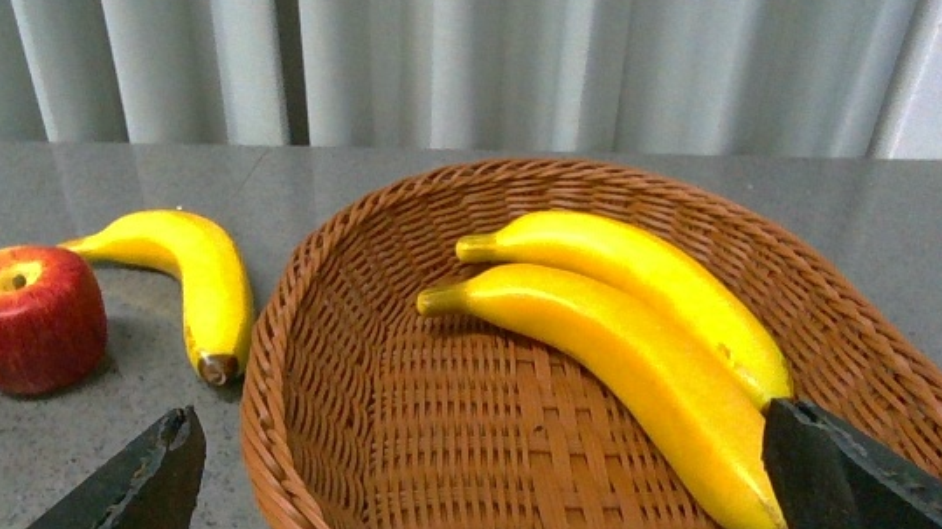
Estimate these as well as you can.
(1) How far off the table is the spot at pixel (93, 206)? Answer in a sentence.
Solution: The spot at pixel (93, 206) is 0.0 centimetres above the table.
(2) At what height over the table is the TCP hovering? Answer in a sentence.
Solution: The tool tip's height over the table is 15.9 centimetres.
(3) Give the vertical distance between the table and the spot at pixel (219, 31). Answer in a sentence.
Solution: The spot at pixel (219, 31) is 10.1 centimetres above the table.
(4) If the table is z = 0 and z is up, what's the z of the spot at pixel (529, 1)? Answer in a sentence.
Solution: The spot at pixel (529, 1) is 12.5 centimetres above the table.
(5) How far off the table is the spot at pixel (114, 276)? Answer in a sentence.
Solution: Relative to the table, the height of the spot at pixel (114, 276) is 0.0 centimetres.
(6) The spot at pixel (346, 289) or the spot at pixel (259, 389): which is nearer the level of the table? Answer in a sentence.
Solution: Of the spot at pixel (346, 289) and the spot at pixel (259, 389), the spot at pixel (346, 289) is lower.
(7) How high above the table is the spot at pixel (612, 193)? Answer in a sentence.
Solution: The spot at pixel (612, 193) is 5.7 centimetres above the table.
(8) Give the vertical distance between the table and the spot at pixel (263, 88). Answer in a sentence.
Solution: Measured up from the table, the spot at pixel (263, 88) is at 5.2 centimetres.
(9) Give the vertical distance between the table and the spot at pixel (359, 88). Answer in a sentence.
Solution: Measured up from the table, the spot at pixel (359, 88) is at 4.9 centimetres.
